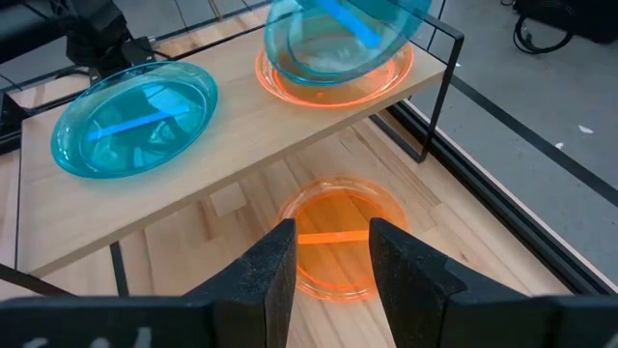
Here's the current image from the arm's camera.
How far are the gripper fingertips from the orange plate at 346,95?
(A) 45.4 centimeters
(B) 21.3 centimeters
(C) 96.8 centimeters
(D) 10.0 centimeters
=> (B) 21.3 centimeters
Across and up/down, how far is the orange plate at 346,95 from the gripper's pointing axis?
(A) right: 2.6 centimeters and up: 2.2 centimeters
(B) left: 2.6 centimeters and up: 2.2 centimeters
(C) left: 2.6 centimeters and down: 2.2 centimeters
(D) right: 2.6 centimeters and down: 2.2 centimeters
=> (A) right: 2.6 centimeters and up: 2.2 centimeters
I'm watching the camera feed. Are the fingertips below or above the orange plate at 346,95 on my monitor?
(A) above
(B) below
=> (B) below
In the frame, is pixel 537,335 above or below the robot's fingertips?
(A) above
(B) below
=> (B) below
